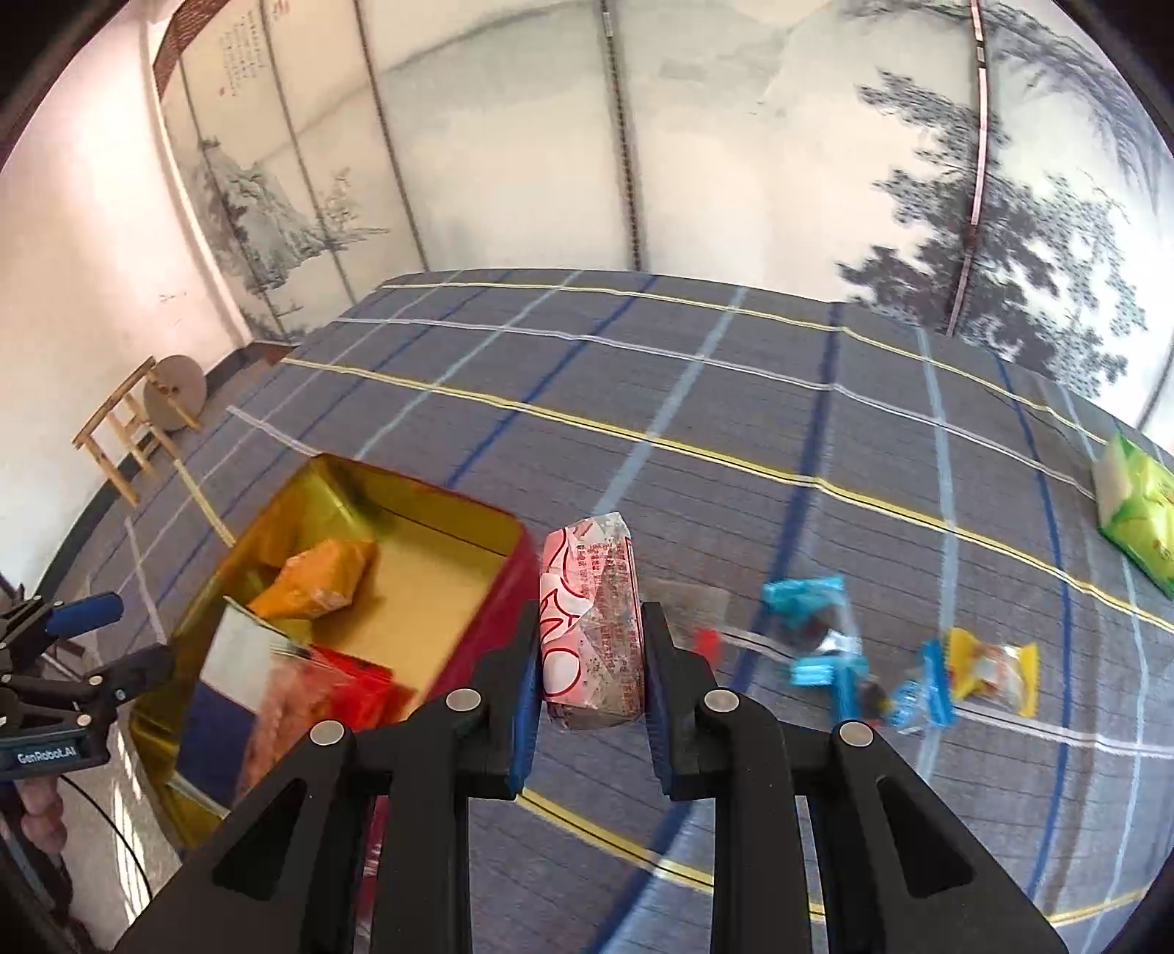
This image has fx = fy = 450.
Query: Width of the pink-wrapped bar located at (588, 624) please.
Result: 0.9 inches
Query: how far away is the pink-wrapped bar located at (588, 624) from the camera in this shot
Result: 3.9 inches
